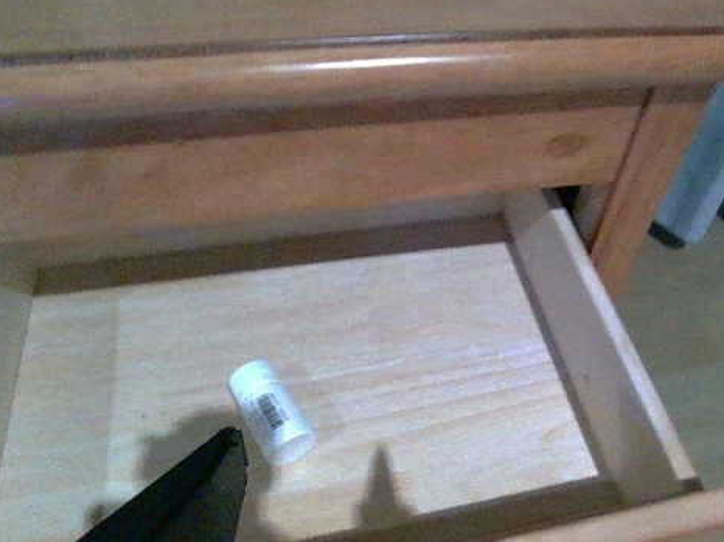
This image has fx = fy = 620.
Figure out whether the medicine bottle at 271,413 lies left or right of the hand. Left
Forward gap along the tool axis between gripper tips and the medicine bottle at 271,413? 18.7 centimetres
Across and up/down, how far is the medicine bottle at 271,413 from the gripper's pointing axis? 10.2 centimetres left and 14.6 centimetres down
